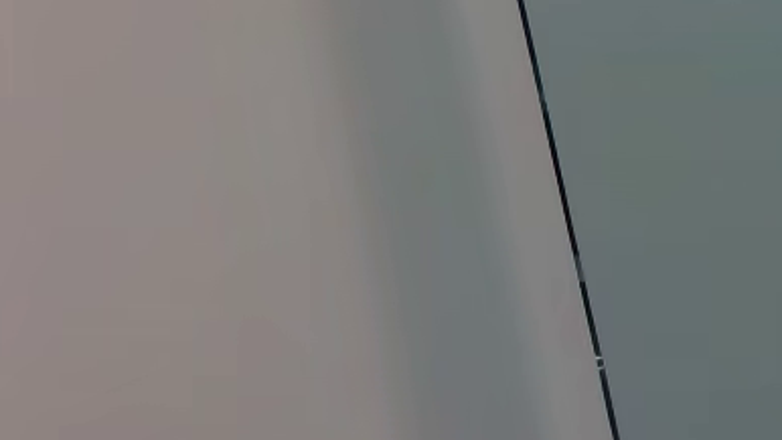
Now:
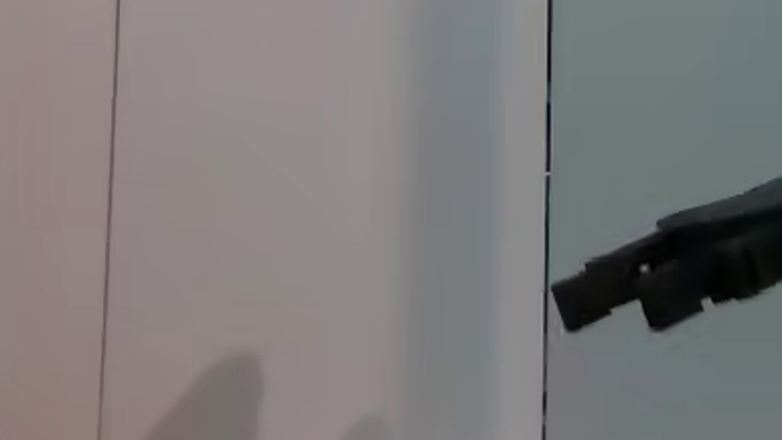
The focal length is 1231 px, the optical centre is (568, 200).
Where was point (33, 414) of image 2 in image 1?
out of view
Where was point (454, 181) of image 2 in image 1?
out of view
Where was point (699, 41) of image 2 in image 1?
out of view
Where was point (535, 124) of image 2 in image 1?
[598, 434]
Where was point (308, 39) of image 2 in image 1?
out of view
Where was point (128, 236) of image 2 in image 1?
out of view
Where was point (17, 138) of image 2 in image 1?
out of view
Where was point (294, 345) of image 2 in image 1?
out of view
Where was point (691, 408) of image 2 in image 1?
out of view
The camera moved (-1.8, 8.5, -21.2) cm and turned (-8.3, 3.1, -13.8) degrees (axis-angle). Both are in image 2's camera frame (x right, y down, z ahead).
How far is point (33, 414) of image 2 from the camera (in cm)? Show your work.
Same point in image 1: out of view, so can't triangulate
Depth by eye: about 56.1 cm
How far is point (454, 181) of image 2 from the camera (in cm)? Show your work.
Same point in image 1: out of view, so can't triangulate
Depth by eye: about 84.4 cm
